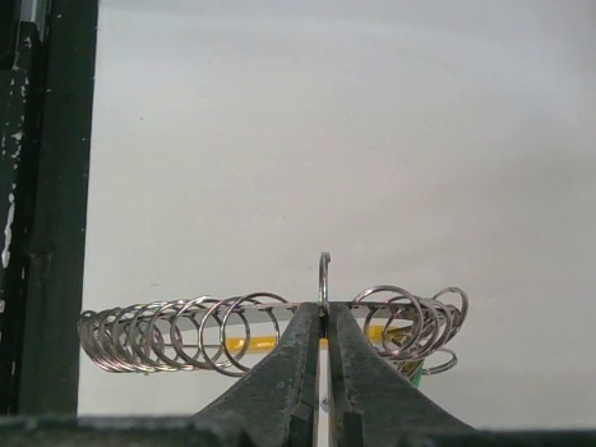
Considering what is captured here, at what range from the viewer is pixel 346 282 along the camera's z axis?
347 mm

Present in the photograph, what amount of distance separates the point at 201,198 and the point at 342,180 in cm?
9.7

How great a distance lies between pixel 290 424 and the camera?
0.072 m

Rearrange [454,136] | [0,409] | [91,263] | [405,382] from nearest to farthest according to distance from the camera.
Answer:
[405,382], [0,409], [91,263], [454,136]

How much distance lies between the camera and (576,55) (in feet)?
1.563

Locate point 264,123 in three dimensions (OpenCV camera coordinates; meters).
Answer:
(-0.023, -0.070, 0.392)

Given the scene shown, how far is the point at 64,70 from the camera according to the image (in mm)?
391

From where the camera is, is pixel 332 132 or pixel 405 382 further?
pixel 332 132

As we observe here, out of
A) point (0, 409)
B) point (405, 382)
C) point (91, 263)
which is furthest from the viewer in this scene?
point (91, 263)

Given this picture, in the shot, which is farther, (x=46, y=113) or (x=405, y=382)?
(x=46, y=113)

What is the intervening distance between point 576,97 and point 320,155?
0.235m

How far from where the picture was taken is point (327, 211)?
369 millimetres

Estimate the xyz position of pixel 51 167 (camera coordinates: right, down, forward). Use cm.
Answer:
(-15.5, -3.5, 35.7)

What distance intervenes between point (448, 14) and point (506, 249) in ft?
0.719

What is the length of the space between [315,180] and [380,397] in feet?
0.979

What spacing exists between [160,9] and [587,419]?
41.3 cm

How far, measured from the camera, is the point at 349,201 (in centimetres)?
37.5

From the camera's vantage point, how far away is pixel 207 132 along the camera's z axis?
1.253 feet

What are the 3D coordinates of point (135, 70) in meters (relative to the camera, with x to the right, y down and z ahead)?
(-0.112, -0.106, 0.395)

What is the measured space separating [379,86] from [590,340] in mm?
238

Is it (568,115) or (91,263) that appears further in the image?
(568,115)

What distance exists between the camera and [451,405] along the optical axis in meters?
0.322

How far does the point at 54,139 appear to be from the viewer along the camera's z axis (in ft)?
1.202
